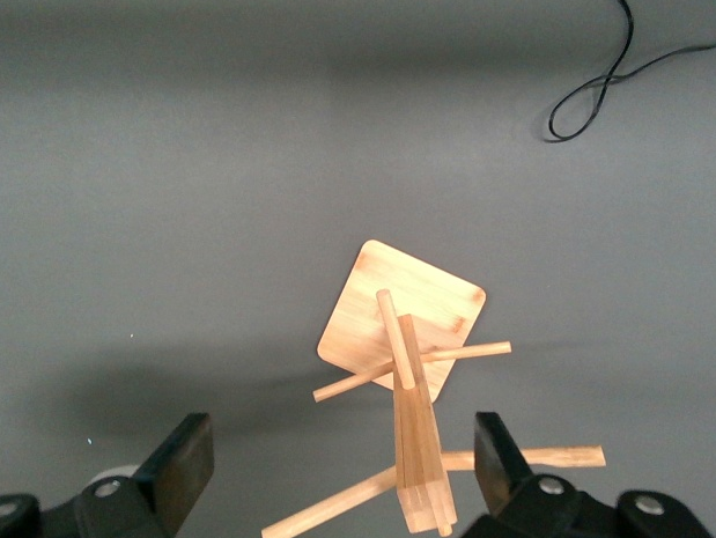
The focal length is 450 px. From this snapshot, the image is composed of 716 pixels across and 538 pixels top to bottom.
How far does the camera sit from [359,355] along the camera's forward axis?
0.557 metres

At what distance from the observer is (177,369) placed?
0.581m

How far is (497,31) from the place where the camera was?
511mm

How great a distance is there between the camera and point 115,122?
1.791 feet

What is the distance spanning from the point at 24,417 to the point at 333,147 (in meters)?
0.544

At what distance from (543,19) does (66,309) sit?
0.684m

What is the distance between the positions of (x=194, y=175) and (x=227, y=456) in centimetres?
36.7

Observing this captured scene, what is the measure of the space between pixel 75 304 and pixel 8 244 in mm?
112

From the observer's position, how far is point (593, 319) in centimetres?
54.6

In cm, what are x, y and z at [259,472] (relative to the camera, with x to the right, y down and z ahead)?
(-13.1, 27.1, 59.4)

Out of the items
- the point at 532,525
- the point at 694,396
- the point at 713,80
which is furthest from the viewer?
the point at 694,396

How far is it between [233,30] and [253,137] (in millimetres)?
125

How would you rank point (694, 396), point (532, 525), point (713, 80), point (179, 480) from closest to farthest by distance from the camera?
point (532, 525), point (179, 480), point (713, 80), point (694, 396)

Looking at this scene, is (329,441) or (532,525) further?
(329,441)

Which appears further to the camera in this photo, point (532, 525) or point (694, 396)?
point (694, 396)

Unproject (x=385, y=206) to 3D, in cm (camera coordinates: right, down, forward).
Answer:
(3.4, -7.5, 54.2)

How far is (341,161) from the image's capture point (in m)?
0.538

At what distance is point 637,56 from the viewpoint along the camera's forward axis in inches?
19.95

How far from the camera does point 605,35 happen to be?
506 mm

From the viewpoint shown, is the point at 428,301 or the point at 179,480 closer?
the point at 179,480

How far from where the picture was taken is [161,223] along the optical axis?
0.559m

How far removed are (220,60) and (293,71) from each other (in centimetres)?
8.8

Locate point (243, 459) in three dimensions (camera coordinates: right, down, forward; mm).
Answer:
(-152, 253, 593)
